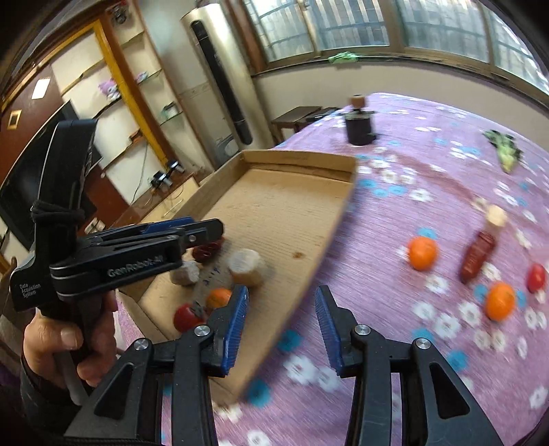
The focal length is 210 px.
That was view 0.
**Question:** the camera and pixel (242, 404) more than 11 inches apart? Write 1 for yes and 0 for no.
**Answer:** 0

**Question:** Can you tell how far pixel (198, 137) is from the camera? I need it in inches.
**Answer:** Approximately 67.9 inches

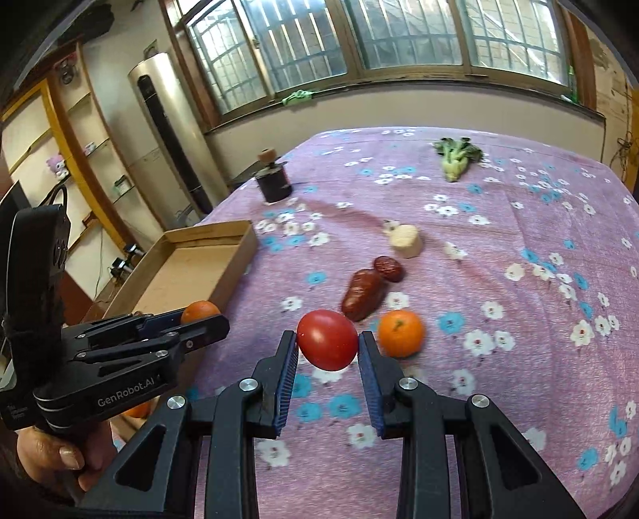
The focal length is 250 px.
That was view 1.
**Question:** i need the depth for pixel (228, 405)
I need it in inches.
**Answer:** Approximately 2.6 inches

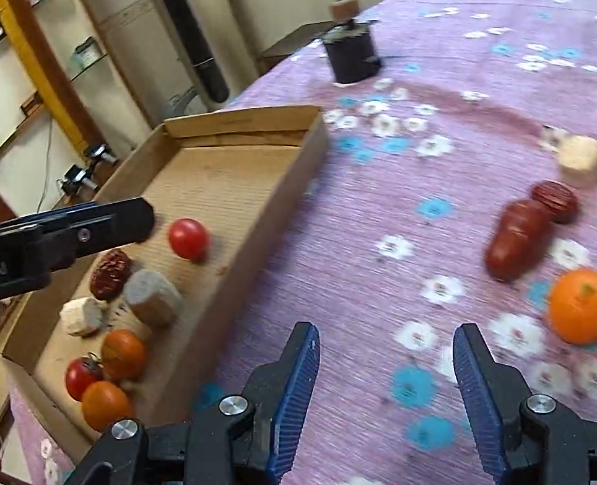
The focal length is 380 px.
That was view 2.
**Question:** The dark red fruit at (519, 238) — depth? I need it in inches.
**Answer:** Approximately 6.5 inches

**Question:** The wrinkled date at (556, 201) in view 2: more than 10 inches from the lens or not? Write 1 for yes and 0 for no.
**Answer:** 0

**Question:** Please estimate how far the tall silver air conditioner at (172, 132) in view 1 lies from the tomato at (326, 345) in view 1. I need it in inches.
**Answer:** Approximately 78.7 inches

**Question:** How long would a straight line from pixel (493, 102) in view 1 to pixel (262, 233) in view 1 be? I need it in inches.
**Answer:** Approximately 47.9 inches

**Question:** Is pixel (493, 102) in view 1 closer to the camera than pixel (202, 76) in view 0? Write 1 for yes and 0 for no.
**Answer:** 1

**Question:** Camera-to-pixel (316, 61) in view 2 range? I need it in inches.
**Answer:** Approximately 18.0 inches

